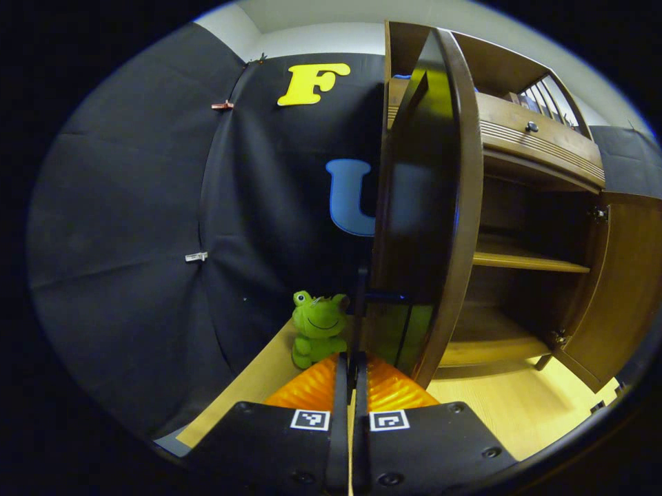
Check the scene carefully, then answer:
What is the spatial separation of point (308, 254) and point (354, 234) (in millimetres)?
202

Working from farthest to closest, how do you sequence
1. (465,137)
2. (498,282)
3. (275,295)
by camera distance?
(275,295)
(498,282)
(465,137)

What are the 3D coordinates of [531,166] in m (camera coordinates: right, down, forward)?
(0.366, -0.179, 0.254)

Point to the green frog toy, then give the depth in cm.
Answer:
(318,325), 49.1 cm

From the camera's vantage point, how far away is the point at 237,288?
871mm

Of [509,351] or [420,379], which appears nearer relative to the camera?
[420,379]

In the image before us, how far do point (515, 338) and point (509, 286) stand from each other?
264 mm

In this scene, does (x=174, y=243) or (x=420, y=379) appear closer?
(x=420, y=379)

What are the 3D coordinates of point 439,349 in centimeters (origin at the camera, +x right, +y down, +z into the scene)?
(5.3, 5.8, 9.0)

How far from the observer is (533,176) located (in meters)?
0.308

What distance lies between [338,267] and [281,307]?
33.4 centimetres

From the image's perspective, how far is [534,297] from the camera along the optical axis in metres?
0.471

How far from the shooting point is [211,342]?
79.4cm

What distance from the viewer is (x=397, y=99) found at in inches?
11.53

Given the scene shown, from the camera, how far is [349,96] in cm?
69.1

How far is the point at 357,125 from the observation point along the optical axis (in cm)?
70.3

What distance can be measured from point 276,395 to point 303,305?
446 millimetres

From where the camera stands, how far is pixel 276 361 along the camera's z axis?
49.7cm
